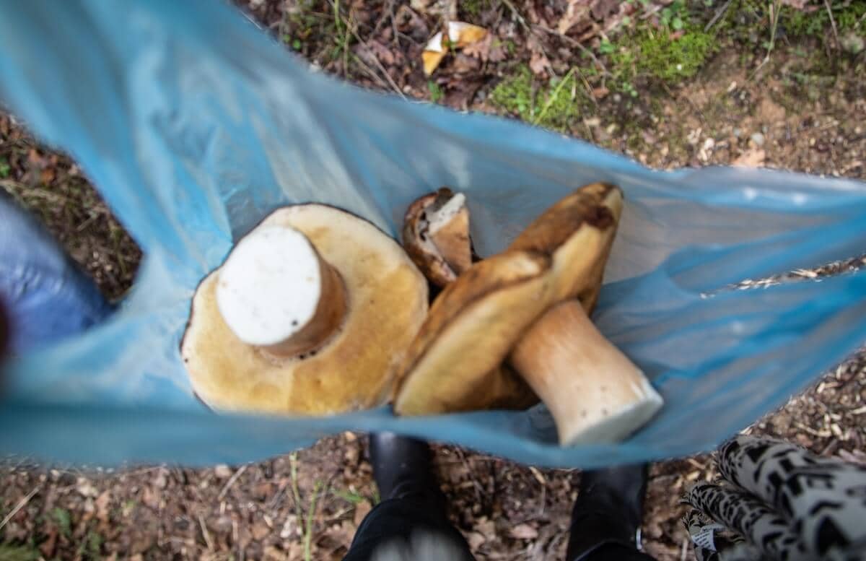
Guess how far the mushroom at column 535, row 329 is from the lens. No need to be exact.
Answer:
approximately 479 millimeters
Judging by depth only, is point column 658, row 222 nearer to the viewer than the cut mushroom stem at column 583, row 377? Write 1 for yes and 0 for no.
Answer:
0
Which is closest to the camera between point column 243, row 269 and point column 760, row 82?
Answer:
point column 243, row 269
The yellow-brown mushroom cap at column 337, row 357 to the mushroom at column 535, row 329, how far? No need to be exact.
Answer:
approximately 110 millimeters
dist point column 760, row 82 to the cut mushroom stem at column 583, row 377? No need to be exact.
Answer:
approximately 396 millimeters
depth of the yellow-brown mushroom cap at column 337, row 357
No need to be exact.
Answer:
approximately 512 millimeters
